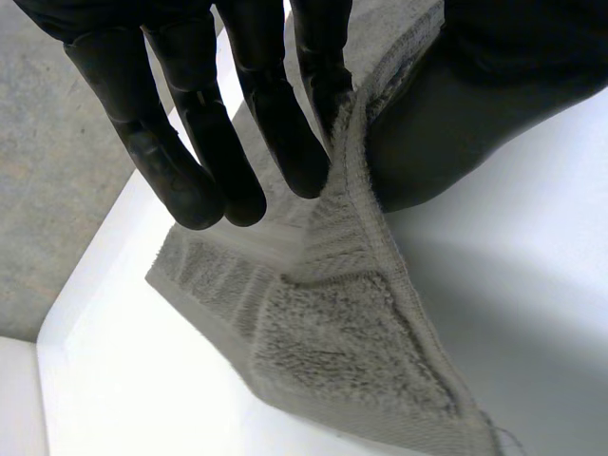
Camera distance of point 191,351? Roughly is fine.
I'd say 14 in.
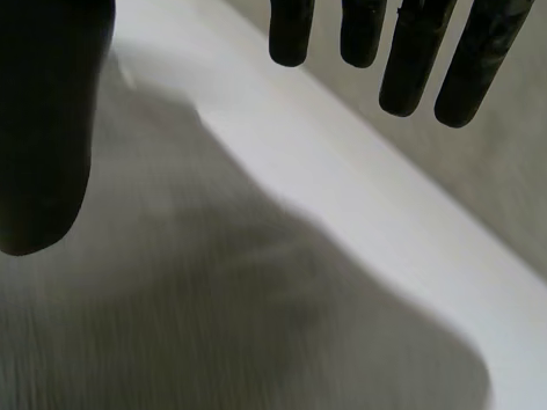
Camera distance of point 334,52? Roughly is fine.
I'd say 29 in.
